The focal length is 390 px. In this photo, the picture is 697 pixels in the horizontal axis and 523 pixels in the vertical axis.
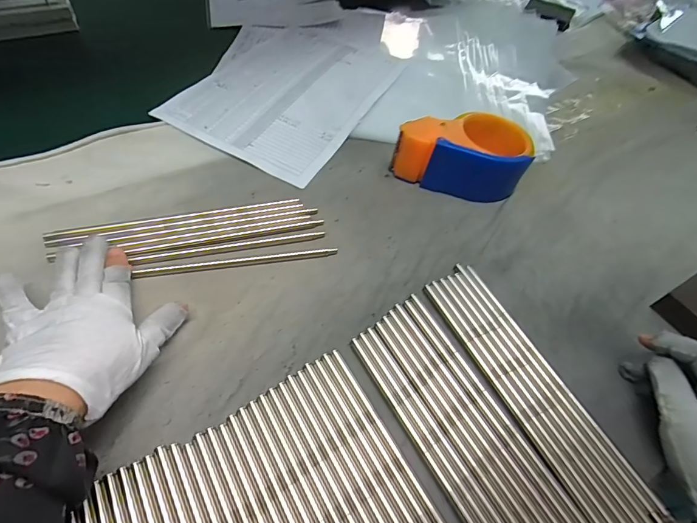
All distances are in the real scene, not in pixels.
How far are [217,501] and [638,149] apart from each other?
2.111 ft

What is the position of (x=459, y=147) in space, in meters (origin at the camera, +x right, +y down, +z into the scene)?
(0.107, -0.111, 0.384)

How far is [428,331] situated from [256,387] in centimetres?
14.3

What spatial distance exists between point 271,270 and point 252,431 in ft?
0.442

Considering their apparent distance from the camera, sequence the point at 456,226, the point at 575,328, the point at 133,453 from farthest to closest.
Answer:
the point at 456,226 → the point at 575,328 → the point at 133,453

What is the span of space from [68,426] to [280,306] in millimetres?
162

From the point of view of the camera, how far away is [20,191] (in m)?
0.368

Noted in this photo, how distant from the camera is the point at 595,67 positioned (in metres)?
0.639

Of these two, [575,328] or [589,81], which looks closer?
[575,328]

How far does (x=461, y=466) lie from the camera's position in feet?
0.874

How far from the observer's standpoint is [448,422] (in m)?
0.283

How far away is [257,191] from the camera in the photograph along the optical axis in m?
0.403

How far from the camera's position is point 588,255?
40.7cm

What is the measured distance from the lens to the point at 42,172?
0.380m

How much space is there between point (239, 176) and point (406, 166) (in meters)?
0.178

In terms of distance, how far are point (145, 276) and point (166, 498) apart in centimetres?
16.7

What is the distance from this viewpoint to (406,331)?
1.060 feet

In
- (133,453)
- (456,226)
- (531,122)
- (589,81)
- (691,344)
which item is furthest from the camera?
(589,81)

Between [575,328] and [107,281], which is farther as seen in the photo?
[575,328]

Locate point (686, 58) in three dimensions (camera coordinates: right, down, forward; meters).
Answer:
(0.512, -0.308, 0.603)

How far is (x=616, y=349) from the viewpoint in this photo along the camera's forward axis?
336 millimetres

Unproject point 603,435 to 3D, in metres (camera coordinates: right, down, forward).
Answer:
(0.186, 0.127, 0.289)
